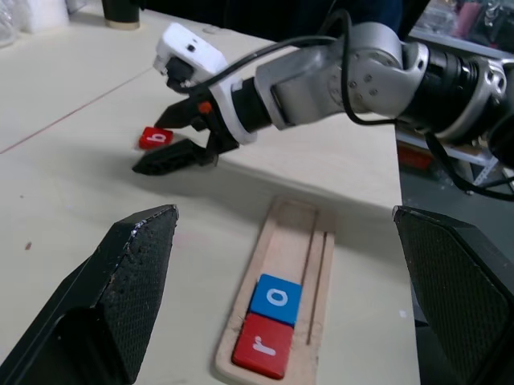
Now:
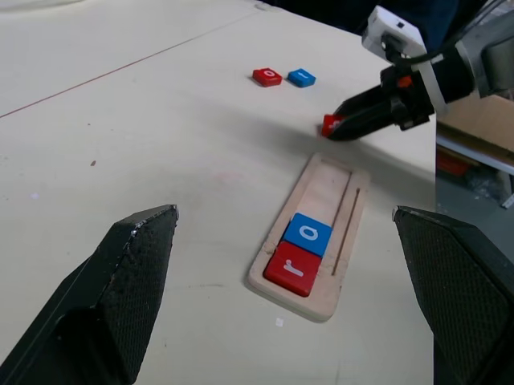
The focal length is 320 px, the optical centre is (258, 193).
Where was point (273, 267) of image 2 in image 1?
[241, 348]
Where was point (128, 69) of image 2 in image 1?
[68, 123]
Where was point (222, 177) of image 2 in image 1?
[179, 242]
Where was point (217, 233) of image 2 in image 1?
[178, 313]
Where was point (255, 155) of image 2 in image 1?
[214, 207]
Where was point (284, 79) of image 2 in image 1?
hidden
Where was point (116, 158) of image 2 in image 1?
[59, 237]
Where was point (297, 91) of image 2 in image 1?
hidden
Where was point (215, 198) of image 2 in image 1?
[173, 269]
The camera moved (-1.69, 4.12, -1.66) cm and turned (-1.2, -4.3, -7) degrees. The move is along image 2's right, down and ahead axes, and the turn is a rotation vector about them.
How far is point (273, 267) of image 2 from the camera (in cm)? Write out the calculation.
Match in image 1: (241, 348)
Lens distortion: small
Without the rotation = (241, 348) rotated by (1.2, 4.3, 7) degrees = (247, 338)
Parallax in y = 338 - 267 = 71 px
Pixels from centre = 338 - 193 = 145 px
Depth = (focal length * move down - pixels from centre * move ahead) / parallax = (320 * 4.12 - 145 * (-1.66)) / 71 = (1318.4 - (-240.7)) / 71 = 1559.1 / 71 = 22.0 cm
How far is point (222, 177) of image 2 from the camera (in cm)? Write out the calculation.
Match in image 1: (179, 242)
Lens distortion: small
Without the rotation = (179, 242) rotated by (1.2, 4.3, 7) degrees = (199, 226)
Parallax in y = 226 - 177 = 49 px
Pixels from centre = 226 - 193 = 33 px
Depth = (focal length * move down - pixels from centre * move ahead) / parallax = (320 * 4.12 - 33 * (-1.66)) / 49 = (1318.4 - (-54.78)) / 49 = 1373.18 / 49 = 28.0 cm
